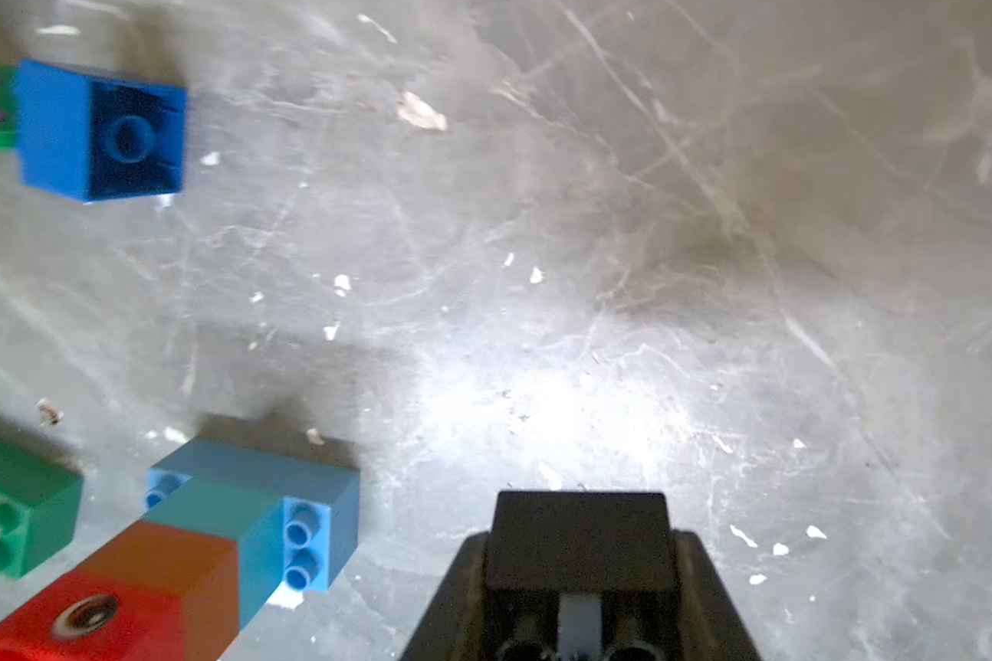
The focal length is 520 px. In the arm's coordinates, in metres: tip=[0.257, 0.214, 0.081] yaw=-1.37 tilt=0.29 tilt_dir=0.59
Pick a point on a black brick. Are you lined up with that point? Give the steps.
Black brick: pixel (580, 523)
Spot straight below the gripper: (574, 564)
Offset right in the picture ≈ 0.002 m
Offset up in the picture ≈ 0.013 m
Picture right, in the arm's axes = (cos(yaw), sin(yaw)) = (cos(-1.37), sin(-1.37)) = (0.199, -0.980)
Picture up, in the arm's axes = (-sin(yaw), cos(yaw)) = (0.980, 0.199)
Move = offset right · picture right + offset up · picture up = 0.002 · (0.199, -0.980) + 0.013 · (0.980, 0.199) = (0.013, 0.001) m
Target = tip + move = (0.257, 0.214) + (0.013, 0.001) = (0.270, 0.215) m
Distance to move = √(0.013² + 0.001²) = 0.013 m
Lined up (within 0.02 m)? 0.013 < 0.02, so yes
